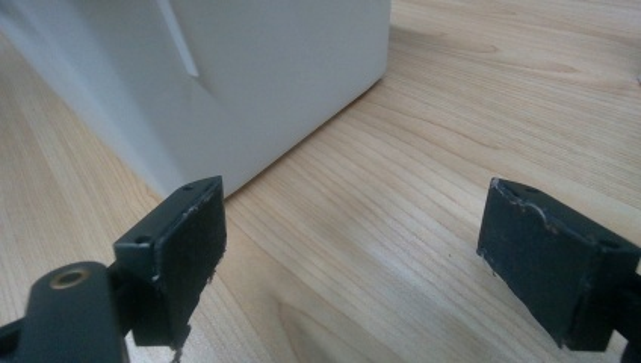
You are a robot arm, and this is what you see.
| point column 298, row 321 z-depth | 0.120 meters |
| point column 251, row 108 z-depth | 0.141 meters |
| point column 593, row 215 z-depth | 0.135 meters |
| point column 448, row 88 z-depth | 0.206 meters |
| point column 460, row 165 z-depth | 0.162 meters |
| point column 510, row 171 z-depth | 0.156 meters |
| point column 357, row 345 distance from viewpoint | 0.112 meters |
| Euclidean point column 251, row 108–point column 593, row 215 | 0.150 meters |
